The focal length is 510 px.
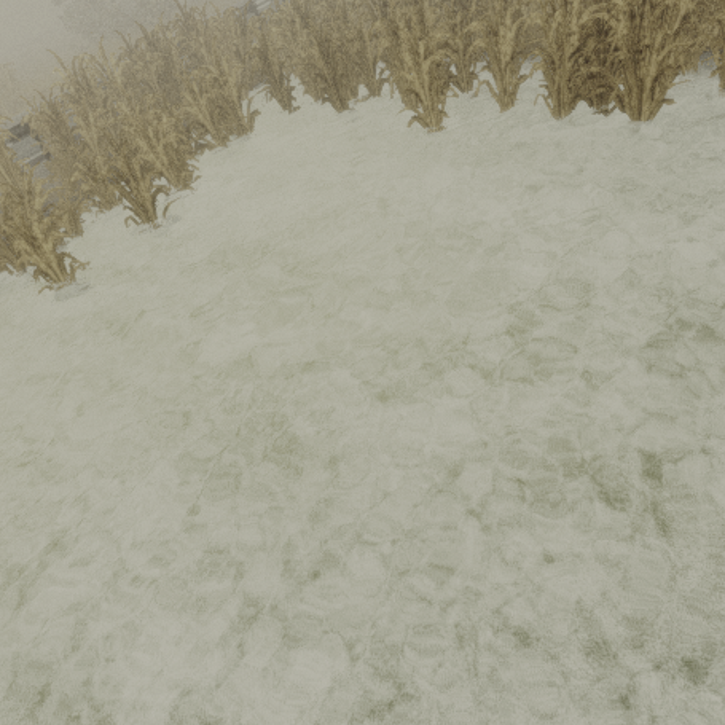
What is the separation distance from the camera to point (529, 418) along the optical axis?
427 cm

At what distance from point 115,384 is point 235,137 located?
6487mm

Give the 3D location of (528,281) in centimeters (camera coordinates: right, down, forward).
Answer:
(165, -84, 535)

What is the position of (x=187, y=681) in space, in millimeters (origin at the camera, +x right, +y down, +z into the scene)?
(-1160, 2074, 3325)

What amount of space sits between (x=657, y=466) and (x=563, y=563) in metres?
1.00

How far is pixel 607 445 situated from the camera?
13.0ft

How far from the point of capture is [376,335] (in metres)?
5.41

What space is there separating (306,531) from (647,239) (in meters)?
4.27

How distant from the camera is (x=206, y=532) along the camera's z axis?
4.09 metres

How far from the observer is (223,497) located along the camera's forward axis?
4303 mm

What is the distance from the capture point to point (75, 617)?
149 inches

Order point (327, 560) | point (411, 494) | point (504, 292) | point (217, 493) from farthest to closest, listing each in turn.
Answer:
1. point (504, 292)
2. point (217, 493)
3. point (411, 494)
4. point (327, 560)

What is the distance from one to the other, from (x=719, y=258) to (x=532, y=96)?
14.8ft

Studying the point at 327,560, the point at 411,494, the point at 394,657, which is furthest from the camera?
the point at 411,494

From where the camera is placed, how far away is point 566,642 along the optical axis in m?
3.13

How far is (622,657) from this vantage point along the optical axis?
303cm

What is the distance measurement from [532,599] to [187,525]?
8.66 ft

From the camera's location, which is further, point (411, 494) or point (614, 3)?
point (614, 3)

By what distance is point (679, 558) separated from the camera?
3.35 meters

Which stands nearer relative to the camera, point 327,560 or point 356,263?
point 327,560

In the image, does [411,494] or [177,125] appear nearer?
[411,494]

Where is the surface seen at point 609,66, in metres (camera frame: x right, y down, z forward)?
(2.99, -3.66, 6.45)

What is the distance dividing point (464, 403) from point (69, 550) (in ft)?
11.9
